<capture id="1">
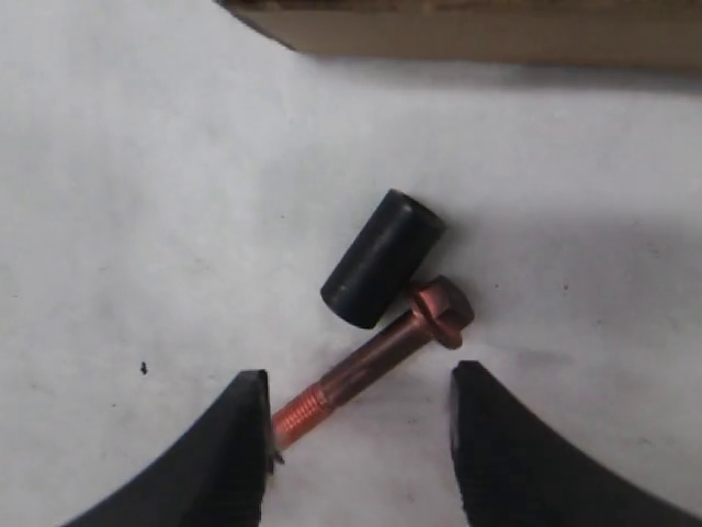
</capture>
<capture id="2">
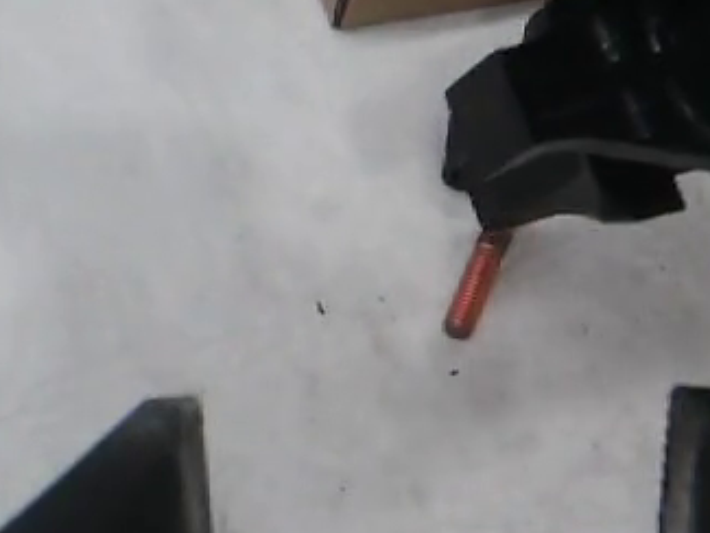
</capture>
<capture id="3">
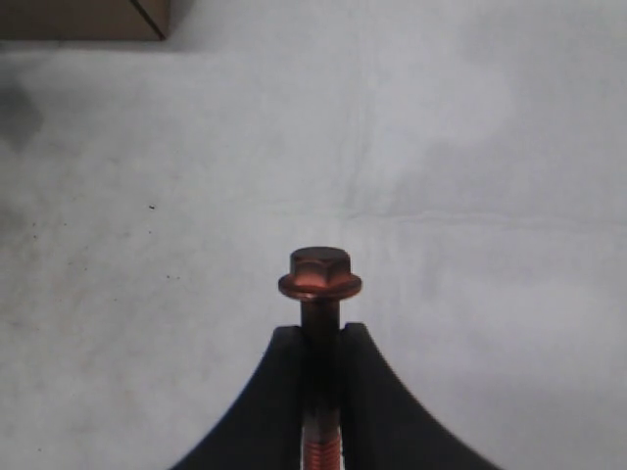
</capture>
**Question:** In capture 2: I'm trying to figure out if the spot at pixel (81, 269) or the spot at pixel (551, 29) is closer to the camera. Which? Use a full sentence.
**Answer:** Comparing the spot at pixel (81, 269) and the spot at pixel (551, 29), the smaller distance from the camera belongs to the spot at pixel (551, 29).

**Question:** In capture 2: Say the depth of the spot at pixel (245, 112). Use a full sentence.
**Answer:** The spot at pixel (245, 112) has a depth from the camera of 34.0 centimeters.

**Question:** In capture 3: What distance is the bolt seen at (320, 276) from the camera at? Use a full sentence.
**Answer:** The depth at the bolt seen at (320, 276) is 9.8 centimeters.

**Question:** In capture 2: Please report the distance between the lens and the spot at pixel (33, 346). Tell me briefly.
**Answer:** The spot at pixel (33, 346) sits 29.7 centimeters from the camera.

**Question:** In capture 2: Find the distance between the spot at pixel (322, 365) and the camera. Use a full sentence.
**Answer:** The depth at the spot at pixel (322, 365) is 31.2 centimeters.

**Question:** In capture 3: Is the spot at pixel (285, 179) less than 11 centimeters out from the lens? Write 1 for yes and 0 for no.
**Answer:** 0

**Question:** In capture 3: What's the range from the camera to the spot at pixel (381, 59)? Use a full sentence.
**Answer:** From where the picture was taken, the spot at pixel (381, 59) is about 26.5 centimeters away.

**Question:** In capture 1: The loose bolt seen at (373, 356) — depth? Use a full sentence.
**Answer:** From where the picture was taken, the loose bolt seen at (373, 356) is about 14.1 centimeters away.

